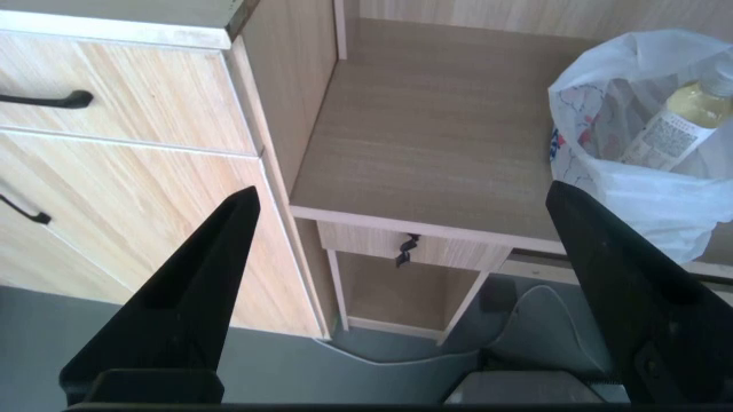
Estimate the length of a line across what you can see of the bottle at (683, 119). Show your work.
True span ≈ 6.0 cm
Edge pixels: (666, 101), (702, 140)
Apparent span = √((702 - 666)² + (140 - 101)²) = 53 px
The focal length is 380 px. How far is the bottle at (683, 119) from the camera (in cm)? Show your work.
Distance from the camera = focal length × true span / apparent span = 380 × 6.0 / 53 = 43.0 cm
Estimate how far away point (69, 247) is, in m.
0.76
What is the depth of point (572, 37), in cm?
73.5
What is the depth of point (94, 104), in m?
0.39
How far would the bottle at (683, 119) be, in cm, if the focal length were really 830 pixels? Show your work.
Distance from the camera = focal length × true span / apparent span = 830 × 6.0 / 53 = 94.0 cm
